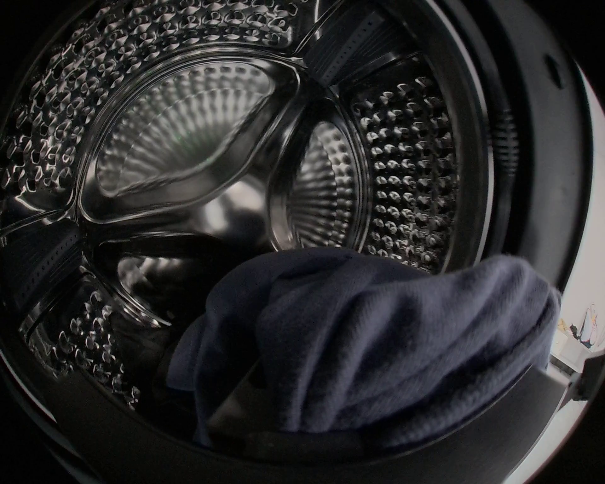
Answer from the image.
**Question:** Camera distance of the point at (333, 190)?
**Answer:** approx. 29.0 centimetres

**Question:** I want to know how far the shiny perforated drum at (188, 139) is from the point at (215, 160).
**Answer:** approx. 4.9 centimetres

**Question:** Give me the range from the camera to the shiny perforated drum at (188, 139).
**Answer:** approx. 15.3 centimetres

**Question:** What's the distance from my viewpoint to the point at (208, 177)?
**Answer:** approx. 16.7 centimetres

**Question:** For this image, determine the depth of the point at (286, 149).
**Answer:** approx. 20.5 centimetres

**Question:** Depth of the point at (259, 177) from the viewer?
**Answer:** approx. 19.3 centimetres

